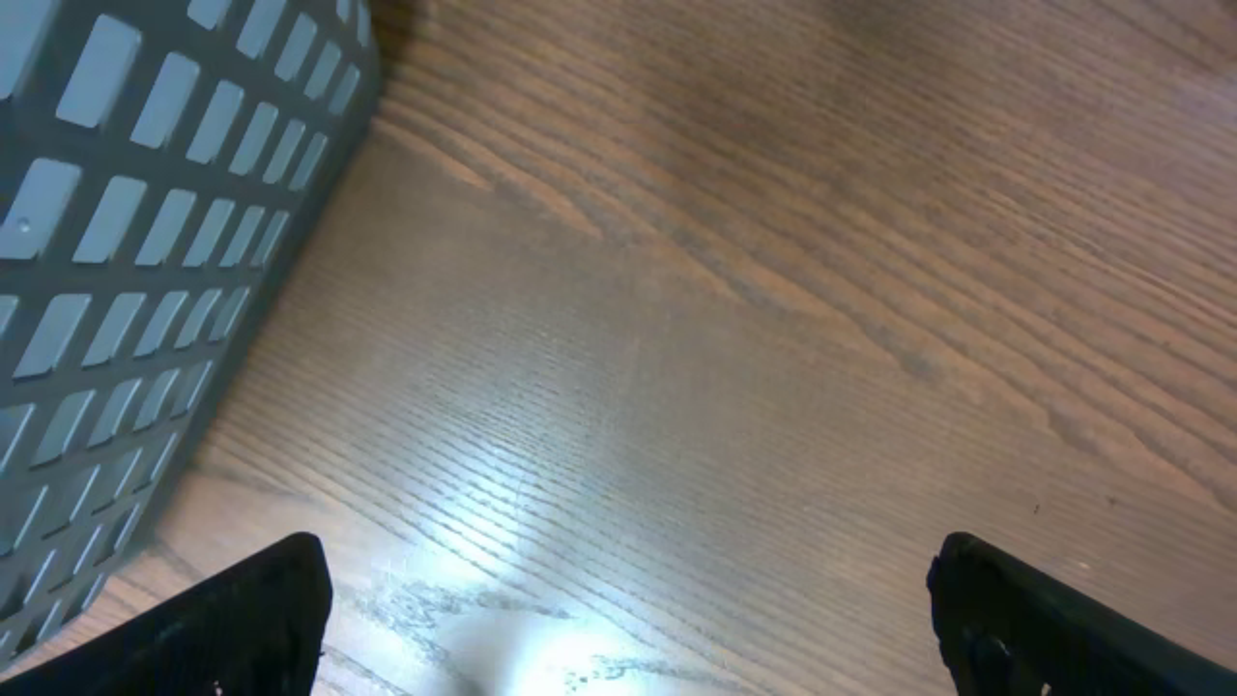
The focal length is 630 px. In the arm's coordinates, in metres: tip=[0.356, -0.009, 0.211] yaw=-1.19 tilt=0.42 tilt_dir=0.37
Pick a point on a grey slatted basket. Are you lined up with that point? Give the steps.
Grey slatted basket: at (186, 105)
Where the gripper would land: (616, 402)
Offset right in the picture ≈ -0.124 m
Offset up in the picture ≈ 0.099 m
Picture right, in the arm's axes = (cos(yaw), sin(yaw)) = (cos(-1.19), sin(-1.19)) = (0.372, -0.928)
Picture up, in the arm's axes = (-sin(yaw), cos(yaw)) = (0.928, 0.372)
Move = offset right × picture right + offset up × picture up = -0.124 × (0.372, -0.928) + 0.099 × (0.928, 0.372) = (0.046, 0.152) m
Target = tip + move = (0.356, -0.009) + (0.046, 0.152) = (0.402, 0.143) m
Distance to move = √(0.046² + 0.152²) = 0.159 m
Lined up (within 0.02 m)? 0.159 ≥ 0.02, so no
